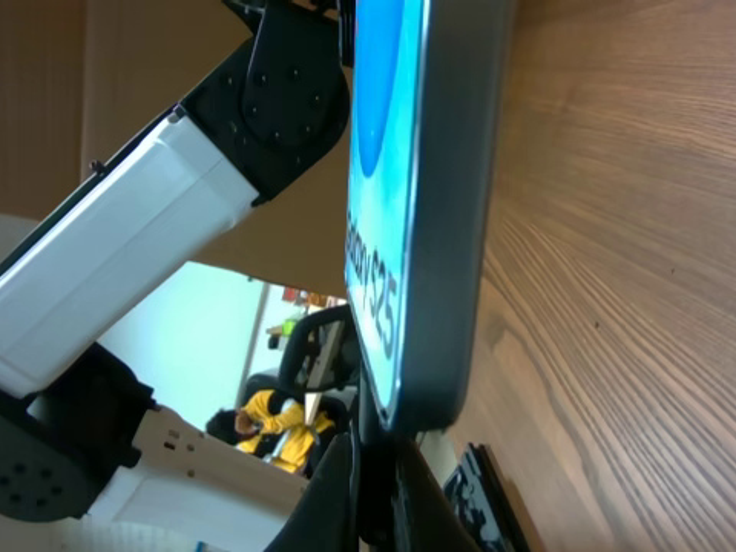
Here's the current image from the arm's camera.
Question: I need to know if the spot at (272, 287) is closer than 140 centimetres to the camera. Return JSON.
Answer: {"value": false}

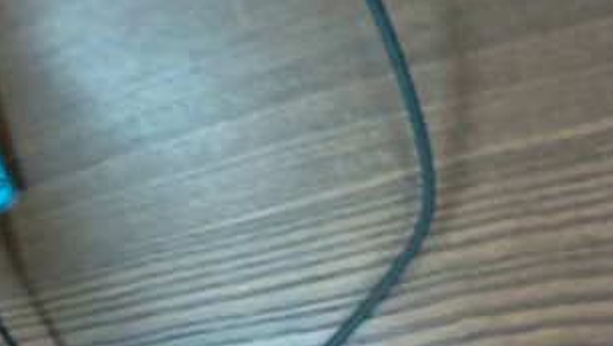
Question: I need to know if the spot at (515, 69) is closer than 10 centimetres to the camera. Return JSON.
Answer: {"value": false}

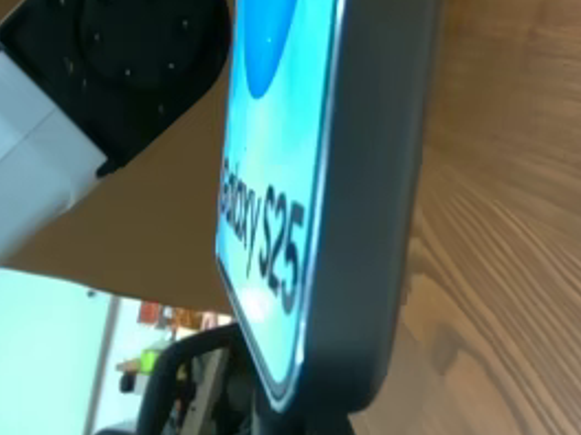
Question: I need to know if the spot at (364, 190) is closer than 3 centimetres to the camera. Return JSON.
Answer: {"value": false}

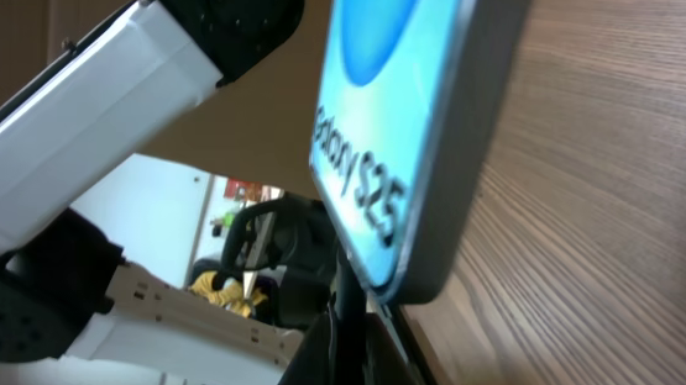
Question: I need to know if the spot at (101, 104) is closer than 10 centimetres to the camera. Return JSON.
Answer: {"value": false}

